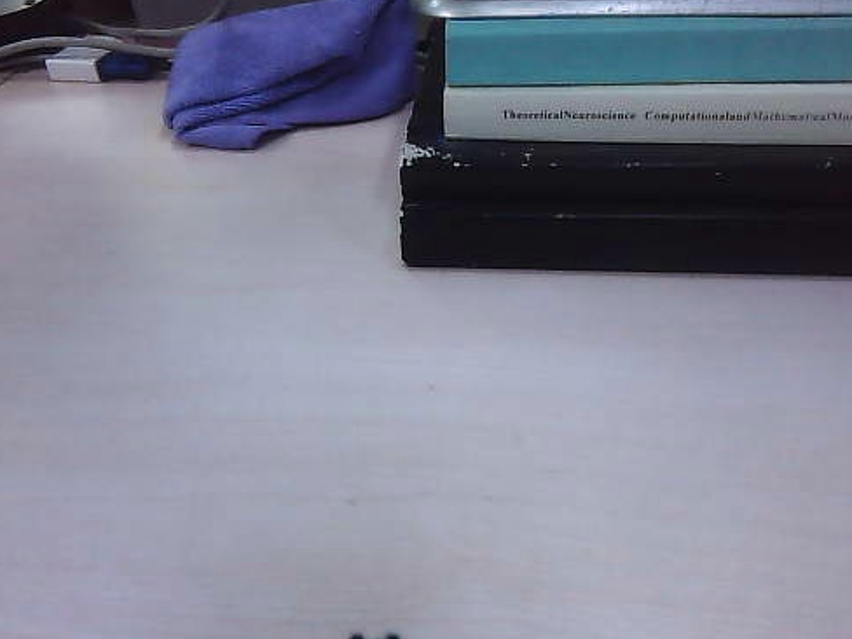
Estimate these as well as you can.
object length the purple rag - 6.1 in
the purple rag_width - 3.0 in
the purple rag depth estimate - 19.1 in
